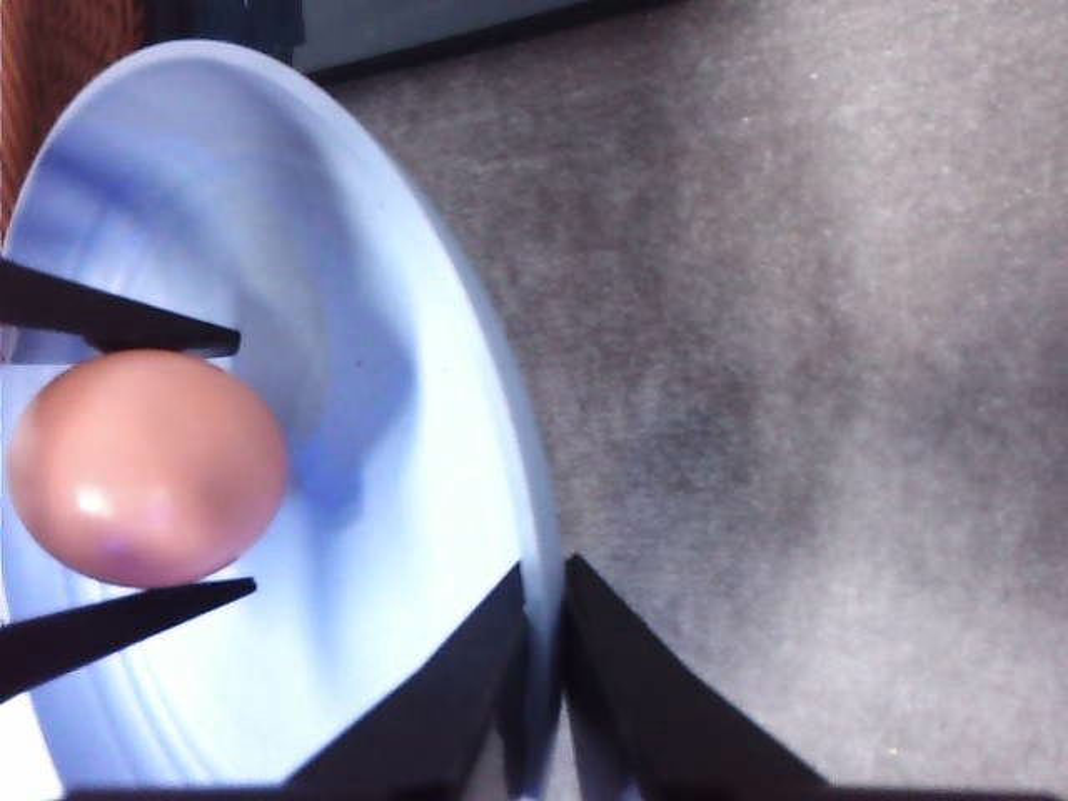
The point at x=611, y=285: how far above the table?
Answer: 0.0 cm
